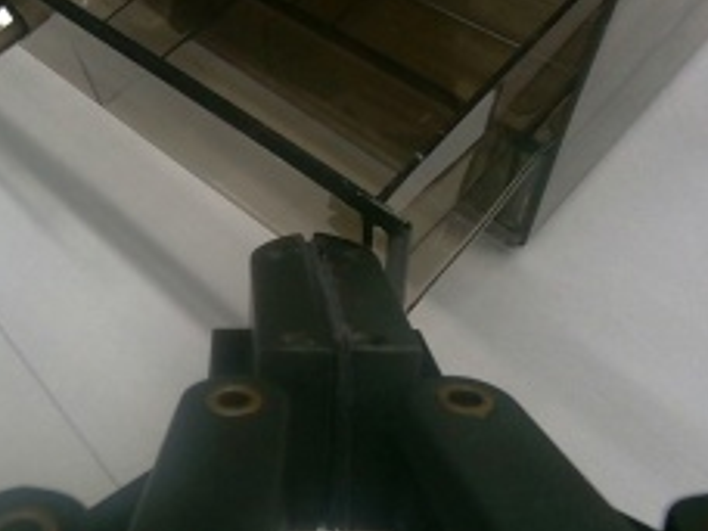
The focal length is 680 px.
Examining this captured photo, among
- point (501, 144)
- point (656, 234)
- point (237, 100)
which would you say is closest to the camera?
point (501, 144)

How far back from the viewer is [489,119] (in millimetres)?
98

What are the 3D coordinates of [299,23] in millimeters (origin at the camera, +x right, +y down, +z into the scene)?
(-16, -71, 197)

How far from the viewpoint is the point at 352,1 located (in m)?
0.200

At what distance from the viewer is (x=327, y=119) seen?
182 mm

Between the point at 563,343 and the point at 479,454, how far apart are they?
0.094 meters

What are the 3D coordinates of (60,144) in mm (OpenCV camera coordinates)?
(-83, -34, 180)

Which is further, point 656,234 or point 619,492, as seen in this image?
point 656,234

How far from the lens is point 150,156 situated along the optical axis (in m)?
0.177

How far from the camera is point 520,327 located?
0.505 feet

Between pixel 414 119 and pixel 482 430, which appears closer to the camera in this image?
pixel 482 430

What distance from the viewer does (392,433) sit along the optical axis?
0.076m

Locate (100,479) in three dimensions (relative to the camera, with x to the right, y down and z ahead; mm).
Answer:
(-54, 46, 138)

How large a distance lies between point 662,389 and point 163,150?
0.128 m

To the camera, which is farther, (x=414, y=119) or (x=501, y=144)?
(x=414, y=119)

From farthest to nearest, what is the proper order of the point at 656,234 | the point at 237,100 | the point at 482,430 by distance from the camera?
the point at 237,100 → the point at 656,234 → the point at 482,430

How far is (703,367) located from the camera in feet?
0.491

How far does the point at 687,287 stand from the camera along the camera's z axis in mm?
158

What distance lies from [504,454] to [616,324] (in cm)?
9.9

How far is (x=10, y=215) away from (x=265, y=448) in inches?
5.48

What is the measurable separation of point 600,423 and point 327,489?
84mm

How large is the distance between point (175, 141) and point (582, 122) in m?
0.087

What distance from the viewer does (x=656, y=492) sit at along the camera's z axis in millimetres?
138
